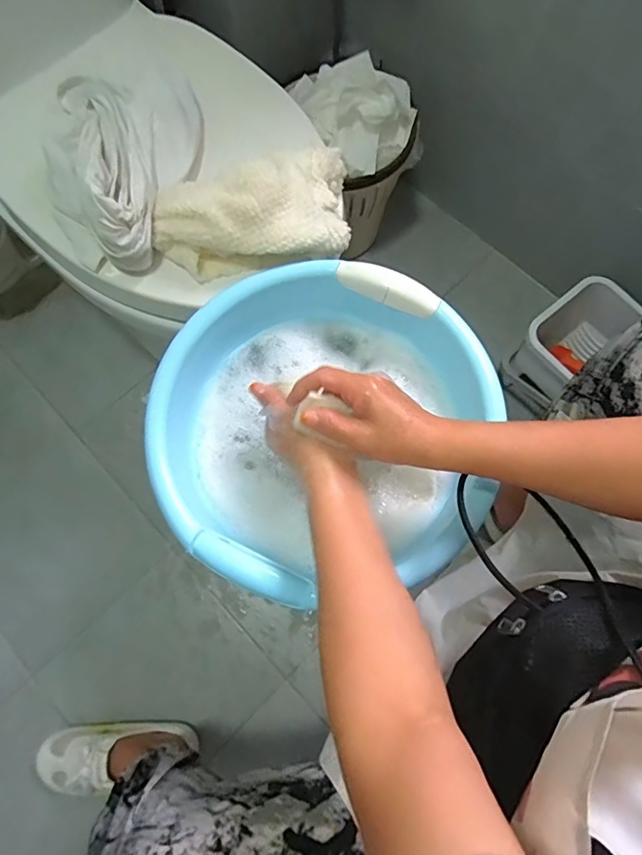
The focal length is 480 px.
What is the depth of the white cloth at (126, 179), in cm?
53.1
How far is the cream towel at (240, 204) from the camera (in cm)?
52.0
